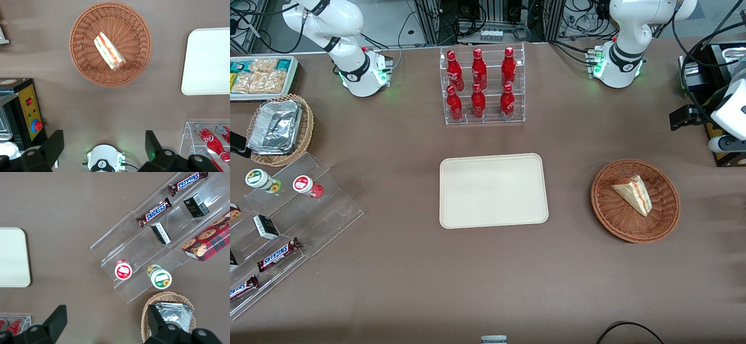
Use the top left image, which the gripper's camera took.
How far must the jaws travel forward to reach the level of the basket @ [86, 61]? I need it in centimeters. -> 41.6 centimeters.
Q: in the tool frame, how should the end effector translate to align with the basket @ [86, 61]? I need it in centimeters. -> Left: 10.2 centimeters, up: 9.1 centimeters.
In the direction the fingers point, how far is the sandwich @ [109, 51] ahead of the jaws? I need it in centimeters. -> 32.1 centimeters.
